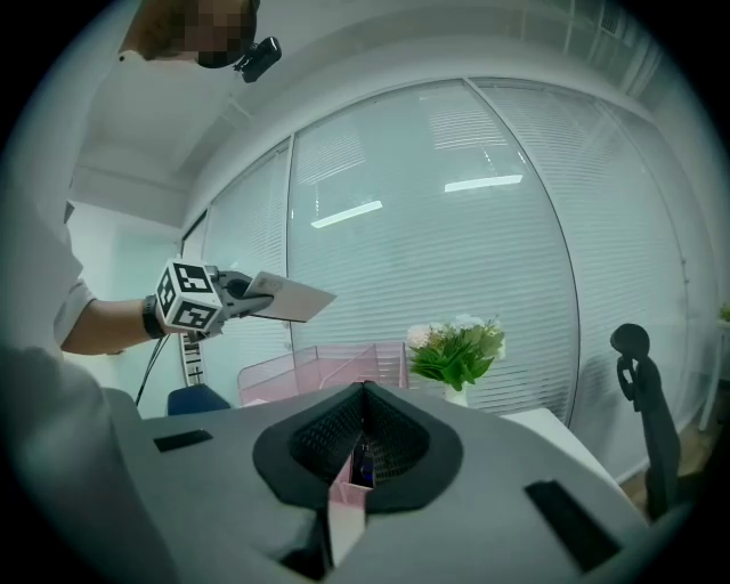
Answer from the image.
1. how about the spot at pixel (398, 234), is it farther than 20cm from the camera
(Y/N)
Y.
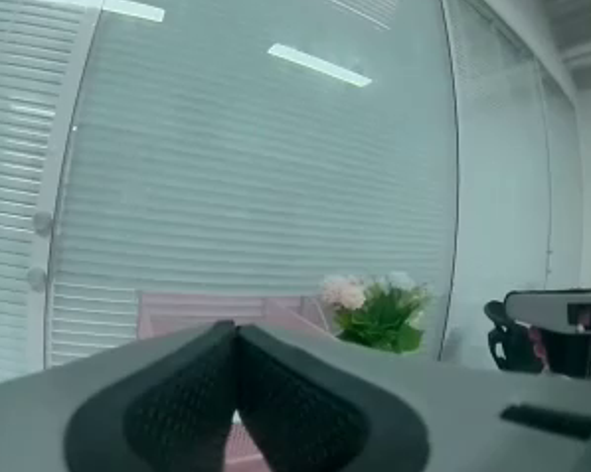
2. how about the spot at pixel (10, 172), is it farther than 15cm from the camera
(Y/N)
Y.
